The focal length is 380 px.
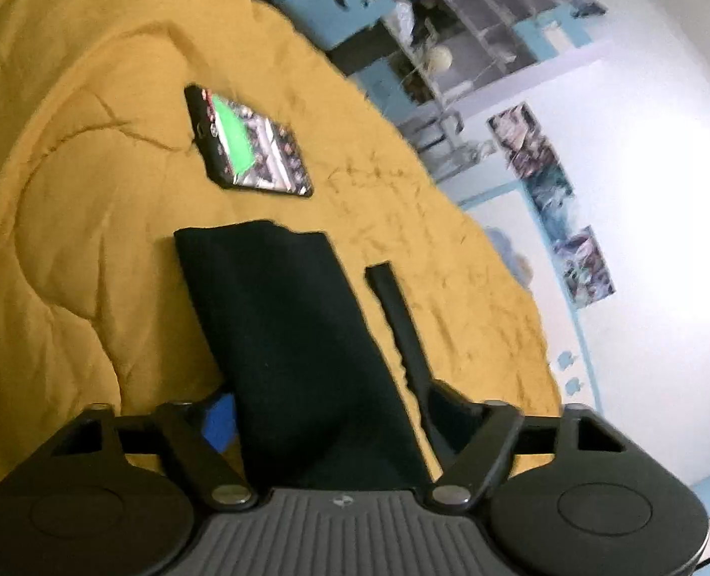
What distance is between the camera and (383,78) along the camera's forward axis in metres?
1.83

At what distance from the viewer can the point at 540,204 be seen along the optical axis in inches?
76.73

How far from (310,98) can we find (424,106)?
1.60m

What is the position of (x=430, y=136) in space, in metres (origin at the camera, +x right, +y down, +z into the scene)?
(0.399, -0.794, 1.842)

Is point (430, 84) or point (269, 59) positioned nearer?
point (269, 59)

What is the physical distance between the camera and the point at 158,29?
17.2cm

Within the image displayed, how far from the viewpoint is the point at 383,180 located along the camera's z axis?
598 millimetres

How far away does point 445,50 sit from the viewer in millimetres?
1652

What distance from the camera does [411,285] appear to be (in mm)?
561

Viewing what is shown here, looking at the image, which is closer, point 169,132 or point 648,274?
point 169,132

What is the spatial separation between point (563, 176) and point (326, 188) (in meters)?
2.01

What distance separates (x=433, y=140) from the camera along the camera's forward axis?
1849 mm

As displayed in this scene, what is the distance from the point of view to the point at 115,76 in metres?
0.15

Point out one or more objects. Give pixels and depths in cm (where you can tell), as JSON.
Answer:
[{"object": "mustard-yellow quilt", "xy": [64, 213], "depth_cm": 12.3}, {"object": "phone", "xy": [250, 143], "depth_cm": 26.5}, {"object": "black pants", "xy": [285, 343]}, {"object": "thin dark strip", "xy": [398, 323]}]

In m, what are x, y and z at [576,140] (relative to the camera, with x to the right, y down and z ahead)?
(1.314, -0.878, 1.831)

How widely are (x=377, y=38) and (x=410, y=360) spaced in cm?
196.1

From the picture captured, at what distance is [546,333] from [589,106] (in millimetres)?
1405

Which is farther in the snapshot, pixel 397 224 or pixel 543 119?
pixel 543 119
